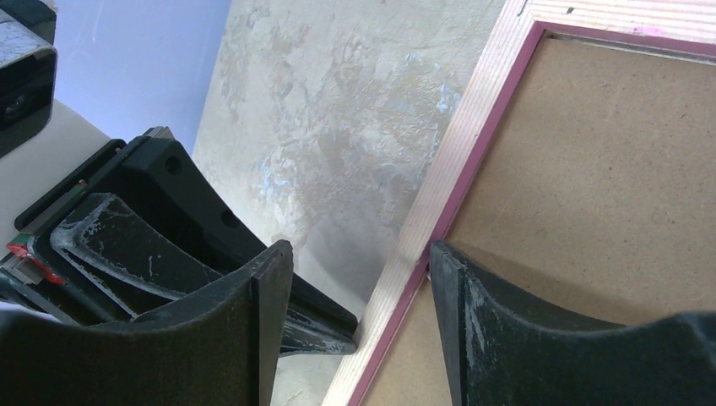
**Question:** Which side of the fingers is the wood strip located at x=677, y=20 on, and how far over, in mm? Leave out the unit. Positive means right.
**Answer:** +89

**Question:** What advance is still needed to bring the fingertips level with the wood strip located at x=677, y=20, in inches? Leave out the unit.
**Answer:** 1

